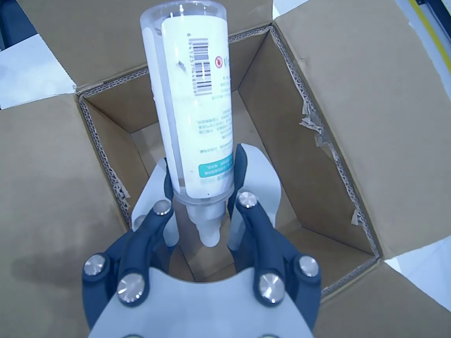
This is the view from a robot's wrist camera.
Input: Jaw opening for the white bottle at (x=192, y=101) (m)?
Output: 0.04 m
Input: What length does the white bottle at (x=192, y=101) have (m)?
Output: 0.14 m
